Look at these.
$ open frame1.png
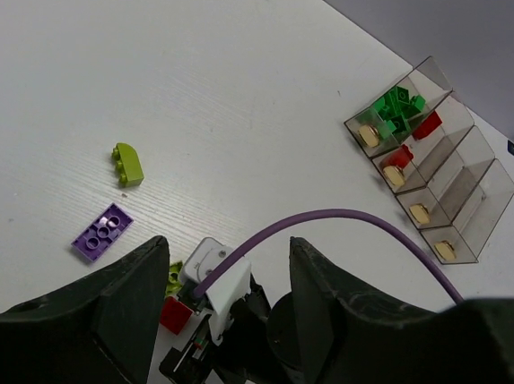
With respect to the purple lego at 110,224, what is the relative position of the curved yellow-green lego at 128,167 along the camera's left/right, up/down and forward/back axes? right: 17 mm, then up: 65 mm, then forward: 11 mm
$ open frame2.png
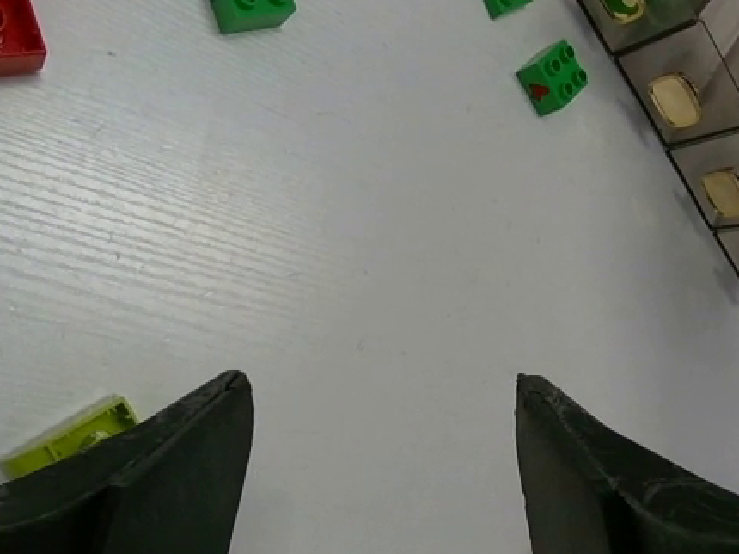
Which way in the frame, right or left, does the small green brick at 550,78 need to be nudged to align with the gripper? left
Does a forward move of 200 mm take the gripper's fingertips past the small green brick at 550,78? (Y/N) N
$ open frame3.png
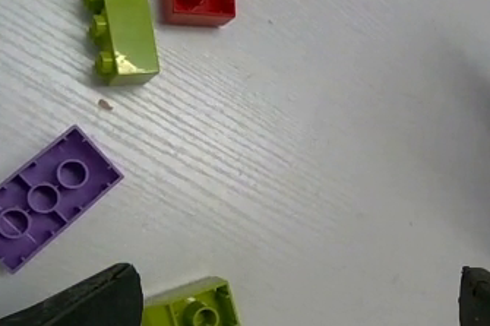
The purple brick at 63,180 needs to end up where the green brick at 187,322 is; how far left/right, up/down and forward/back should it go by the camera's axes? right: 48 mm, then down: 69 mm, then forward: 34 mm
